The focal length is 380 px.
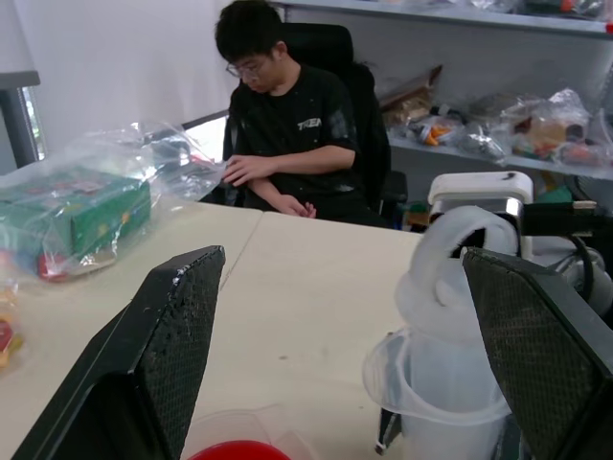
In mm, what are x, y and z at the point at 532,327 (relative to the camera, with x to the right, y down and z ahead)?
(44, 19, 73)

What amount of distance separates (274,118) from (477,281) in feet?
3.495

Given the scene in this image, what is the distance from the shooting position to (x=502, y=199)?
16.5 cm

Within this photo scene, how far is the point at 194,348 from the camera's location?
0.261 feet

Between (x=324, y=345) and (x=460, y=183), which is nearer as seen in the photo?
(x=460, y=183)

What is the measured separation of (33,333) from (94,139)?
32.8cm

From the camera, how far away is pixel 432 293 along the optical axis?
16.4 cm

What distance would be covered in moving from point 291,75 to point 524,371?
1096mm

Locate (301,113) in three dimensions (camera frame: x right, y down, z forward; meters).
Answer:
(-0.018, -0.339, 1.080)

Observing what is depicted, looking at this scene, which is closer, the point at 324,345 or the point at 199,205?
the point at 324,345

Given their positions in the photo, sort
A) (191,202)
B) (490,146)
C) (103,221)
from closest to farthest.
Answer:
(103,221)
(191,202)
(490,146)

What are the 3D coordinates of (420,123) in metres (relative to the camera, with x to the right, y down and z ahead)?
(0.455, -0.438, 1.517)

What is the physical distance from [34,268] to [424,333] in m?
0.473

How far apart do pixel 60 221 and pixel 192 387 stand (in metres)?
0.452

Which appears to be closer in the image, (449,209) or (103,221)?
(449,209)

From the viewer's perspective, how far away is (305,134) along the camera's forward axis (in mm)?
1089

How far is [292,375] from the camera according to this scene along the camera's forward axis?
0.367m

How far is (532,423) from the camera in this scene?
0.240 ft

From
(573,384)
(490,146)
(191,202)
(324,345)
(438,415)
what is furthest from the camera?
(490,146)

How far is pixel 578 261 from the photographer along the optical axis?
21.8 centimetres

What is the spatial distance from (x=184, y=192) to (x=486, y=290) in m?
0.637

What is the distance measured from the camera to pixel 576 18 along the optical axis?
1.252 metres

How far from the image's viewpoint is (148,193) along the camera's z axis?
0.575 m
